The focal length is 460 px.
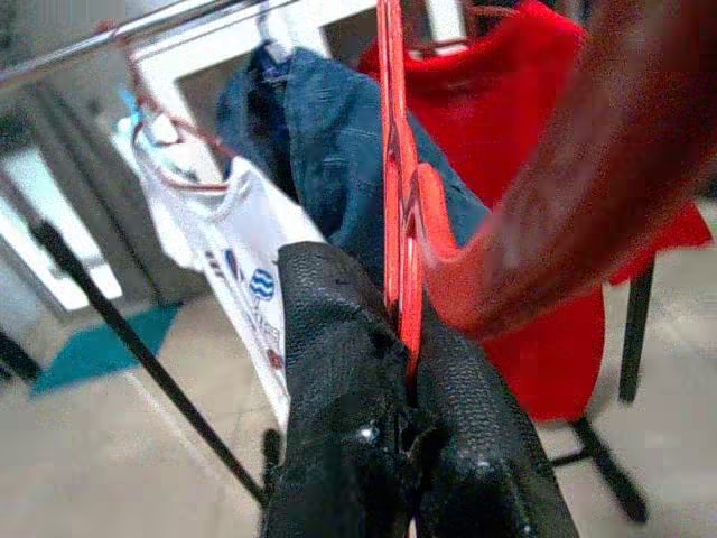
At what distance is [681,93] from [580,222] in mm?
15

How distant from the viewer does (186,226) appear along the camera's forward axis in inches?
23.64

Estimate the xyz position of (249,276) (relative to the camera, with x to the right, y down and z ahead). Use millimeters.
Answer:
(-136, 16, 560)

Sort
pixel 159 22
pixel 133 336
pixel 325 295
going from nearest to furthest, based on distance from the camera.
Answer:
pixel 325 295 → pixel 159 22 → pixel 133 336

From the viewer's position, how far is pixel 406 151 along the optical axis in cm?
7.8

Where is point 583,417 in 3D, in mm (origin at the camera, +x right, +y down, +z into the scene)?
(445, 308, 905)

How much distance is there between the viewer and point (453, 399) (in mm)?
62

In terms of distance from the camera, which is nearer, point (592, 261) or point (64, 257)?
point (592, 261)

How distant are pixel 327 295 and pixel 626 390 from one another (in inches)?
38.72

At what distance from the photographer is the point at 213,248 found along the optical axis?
574 mm

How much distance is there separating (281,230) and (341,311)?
39.3 cm

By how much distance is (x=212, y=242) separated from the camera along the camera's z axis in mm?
568

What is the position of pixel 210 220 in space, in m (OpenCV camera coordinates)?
(-0.176, -0.050, 0.533)

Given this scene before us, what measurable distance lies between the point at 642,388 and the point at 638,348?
0.167m

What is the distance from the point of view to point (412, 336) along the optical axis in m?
0.067

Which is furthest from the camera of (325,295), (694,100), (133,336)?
(133,336)

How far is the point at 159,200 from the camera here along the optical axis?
0.624m

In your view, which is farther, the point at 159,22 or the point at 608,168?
the point at 159,22

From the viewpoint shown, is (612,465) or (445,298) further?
(612,465)

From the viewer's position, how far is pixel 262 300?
579 mm

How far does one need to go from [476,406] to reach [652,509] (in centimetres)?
95.9

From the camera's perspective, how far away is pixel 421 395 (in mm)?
66

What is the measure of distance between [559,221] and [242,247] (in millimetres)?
509
